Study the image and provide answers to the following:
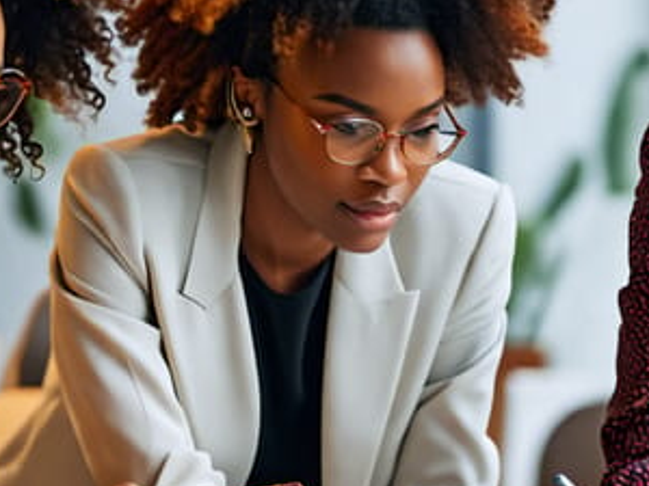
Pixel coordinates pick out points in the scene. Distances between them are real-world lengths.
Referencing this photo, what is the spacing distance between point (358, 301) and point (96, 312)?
263 millimetres

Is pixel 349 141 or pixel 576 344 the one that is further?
pixel 576 344

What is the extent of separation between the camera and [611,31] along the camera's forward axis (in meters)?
5.80

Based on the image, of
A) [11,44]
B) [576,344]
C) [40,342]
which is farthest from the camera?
[576,344]

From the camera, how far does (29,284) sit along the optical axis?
5.82m

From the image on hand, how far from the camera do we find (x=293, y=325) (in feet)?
6.73

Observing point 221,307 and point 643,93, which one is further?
point 643,93

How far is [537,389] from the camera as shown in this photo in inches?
193

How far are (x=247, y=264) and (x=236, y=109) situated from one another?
0.16 m

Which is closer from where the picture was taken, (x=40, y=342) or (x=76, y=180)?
(x=76, y=180)

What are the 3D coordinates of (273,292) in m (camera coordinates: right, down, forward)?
(-0.05, 0.05, 2.06)

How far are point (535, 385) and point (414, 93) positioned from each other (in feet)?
10.0

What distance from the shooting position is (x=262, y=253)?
206cm

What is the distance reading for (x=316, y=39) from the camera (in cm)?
192

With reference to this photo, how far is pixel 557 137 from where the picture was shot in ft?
18.9

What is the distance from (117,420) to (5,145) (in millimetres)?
280

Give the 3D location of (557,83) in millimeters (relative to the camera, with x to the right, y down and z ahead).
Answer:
(663, -457, 5767)

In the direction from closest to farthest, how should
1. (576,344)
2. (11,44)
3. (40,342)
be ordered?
(11,44) → (40,342) → (576,344)

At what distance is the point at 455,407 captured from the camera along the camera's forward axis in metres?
2.04

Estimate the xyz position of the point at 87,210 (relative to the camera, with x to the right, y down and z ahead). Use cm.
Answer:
(-23, -3, 198)

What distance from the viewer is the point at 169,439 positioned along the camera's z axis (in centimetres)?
189

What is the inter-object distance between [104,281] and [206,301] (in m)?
0.10

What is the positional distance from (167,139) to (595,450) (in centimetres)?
73
